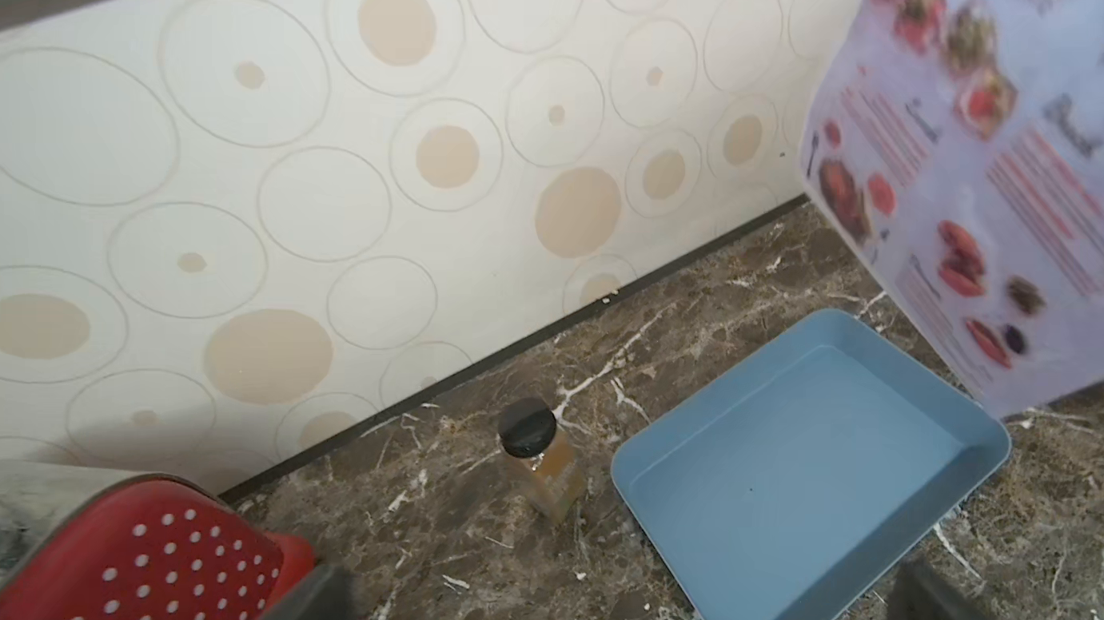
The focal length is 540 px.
<question>Going to the menu after the red polka-dot toaster, would the gripper head left or right?</question>
<answer>right</answer>
<question>Dragging a cursor across the photo from the right edge to the left edge, which would it pass first, the small bottle at (x=538, y=451) or the red polka-dot toaster?</question>
<answer>the small bottle</answer>
<question>A lid slides in horizontally and hides the small bottle at (x=538, y=451) only after hiding the menu. From which side of the image does it enter: left or right?</question>
<answer>right</answer>
